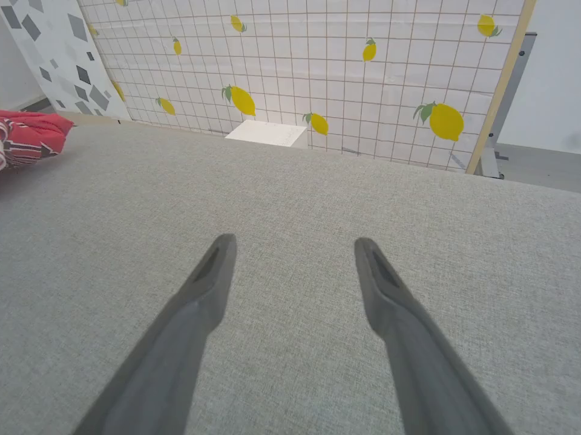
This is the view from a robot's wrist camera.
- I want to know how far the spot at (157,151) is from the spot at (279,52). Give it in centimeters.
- 55.9 centimeters.
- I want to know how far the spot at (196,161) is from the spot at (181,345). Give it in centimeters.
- 33.9 centimeters.
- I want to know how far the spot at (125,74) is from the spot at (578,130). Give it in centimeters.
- 147.0 centimeters.
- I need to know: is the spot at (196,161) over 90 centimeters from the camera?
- No.
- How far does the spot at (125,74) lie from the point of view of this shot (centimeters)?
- 108.7 centimeters.
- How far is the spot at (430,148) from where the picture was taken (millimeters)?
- 812 millimeters.
